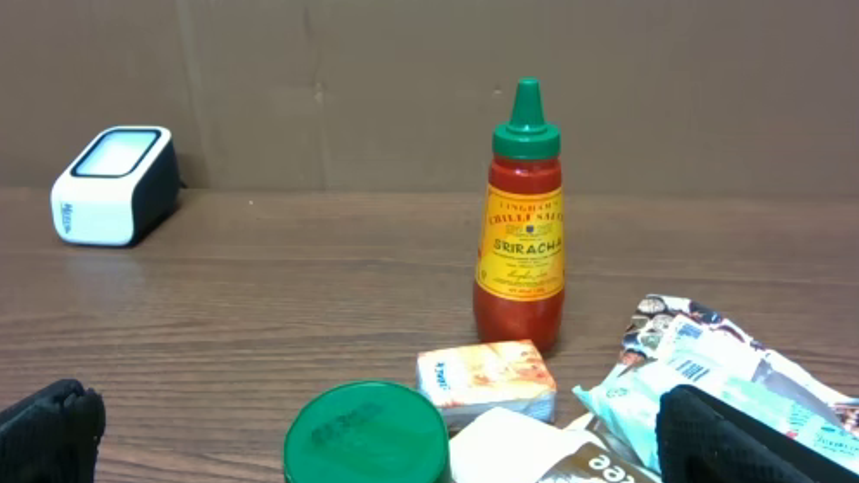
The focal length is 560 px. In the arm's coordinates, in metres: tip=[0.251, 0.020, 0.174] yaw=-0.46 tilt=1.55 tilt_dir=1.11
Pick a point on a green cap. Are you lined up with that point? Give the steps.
Green cap: pixel (366, 447)
Going straight down, the gripper lands: below the picture
Error right in the picture ≈ -0.014 m
Error up in the picture ≈ 0.085 m
Picture right, in the arm's axes = (cos(yaw), sin(yaw)) = (cos(-0.46), sin(-0.46)) = (0.896, -0.444)
Picture up, in the arm's axes = (-sin(yaw), cos(yaw)) = (0.444, 0.896)
Move = error right × picture right + error up × picture up = -0.014 × (0.896, -0.444) + 0.085 × (0.444, 0.896) = (0.025, 0.082) m
New position = tip + move = (0.251, 0.020) + (0.025, 0.082) = (0.276, 0.102) m
Distance to move = √(0.025² + 0.082²) = 0.086 m
Lined up (within 0.02 m)? 0.086 ≥ 0.02, so no
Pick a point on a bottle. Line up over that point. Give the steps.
Bottle: pixel (520, 262)
Going straight down, the gripper lands: below the picture
Error right in the picture ≈ 0.076 m
Error up in the picture ≈ 0.235 m
Picture right, in the arm's axes = (cos(yaw), sin(yaw)) = (cos(-0.46), sin(-0.46)) = (0.896, -0.444)
Picture up, in the arm's axes = (-sin(yaw), cos(yaw)) = (0.444, 0.896)
Move = error right × picture right + error up × picture up = 0.076 × (0.896, -0.444) + 0.235 × (0.444, 0.896) = (0.172, 0.177) m
New position = tip + move = (0.251, 0.020) + (0.172, 0.177) = (0.423, 0.197) m
Distance to move = √(0.172² + 0.177²) = 0.247 m
Already lined up (within 0.02 m)? 0.247 ≥ 0.02, so no
